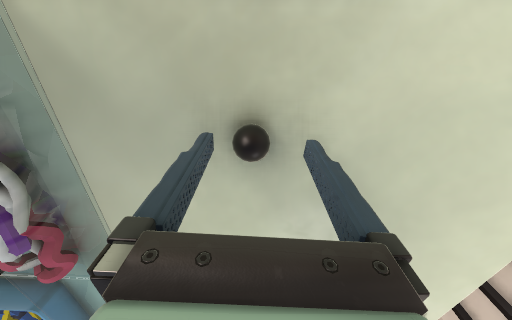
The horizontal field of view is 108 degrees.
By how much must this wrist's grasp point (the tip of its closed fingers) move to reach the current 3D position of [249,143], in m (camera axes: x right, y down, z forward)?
(-0.009, 0.000, -0.010)

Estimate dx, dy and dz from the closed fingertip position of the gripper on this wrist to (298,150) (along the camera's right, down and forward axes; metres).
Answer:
(0.041, 0.004, 0.029)

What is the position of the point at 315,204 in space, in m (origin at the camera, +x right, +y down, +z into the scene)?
(0.074, 0.055, 0.234)

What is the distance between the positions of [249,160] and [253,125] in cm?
3.1

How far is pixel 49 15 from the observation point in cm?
14.1

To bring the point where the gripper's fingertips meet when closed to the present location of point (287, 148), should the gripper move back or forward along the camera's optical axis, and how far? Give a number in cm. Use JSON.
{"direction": "forward", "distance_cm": 2.8}

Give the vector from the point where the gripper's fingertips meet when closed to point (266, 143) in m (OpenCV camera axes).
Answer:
(0.006, -0.001, -0.004)

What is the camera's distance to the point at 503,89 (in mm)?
165

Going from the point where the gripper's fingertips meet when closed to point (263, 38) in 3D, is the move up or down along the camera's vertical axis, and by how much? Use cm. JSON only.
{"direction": "up", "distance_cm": 8.2}

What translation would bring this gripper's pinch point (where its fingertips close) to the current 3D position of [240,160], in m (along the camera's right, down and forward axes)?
(-0.020, 0.014, 0.036)

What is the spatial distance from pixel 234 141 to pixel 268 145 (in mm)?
30

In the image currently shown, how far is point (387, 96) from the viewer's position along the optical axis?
16.9 centimetres

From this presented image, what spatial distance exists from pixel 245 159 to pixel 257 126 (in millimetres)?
31

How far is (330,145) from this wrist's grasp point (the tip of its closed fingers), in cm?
7.8

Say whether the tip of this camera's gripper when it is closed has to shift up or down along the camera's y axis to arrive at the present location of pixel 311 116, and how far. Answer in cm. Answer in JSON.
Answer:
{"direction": "up", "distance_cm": 2.8}

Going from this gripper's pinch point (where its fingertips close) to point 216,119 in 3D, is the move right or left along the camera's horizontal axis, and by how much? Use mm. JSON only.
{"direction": "left", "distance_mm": 41}

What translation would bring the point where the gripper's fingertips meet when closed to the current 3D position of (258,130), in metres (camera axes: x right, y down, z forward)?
(-0.001, -0.012, -0.006)

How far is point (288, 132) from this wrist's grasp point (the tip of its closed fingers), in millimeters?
37

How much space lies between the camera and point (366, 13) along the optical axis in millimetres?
139

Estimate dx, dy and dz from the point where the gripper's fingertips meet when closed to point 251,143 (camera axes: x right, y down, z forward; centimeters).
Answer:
(-0.7, 0.0, -1.0)
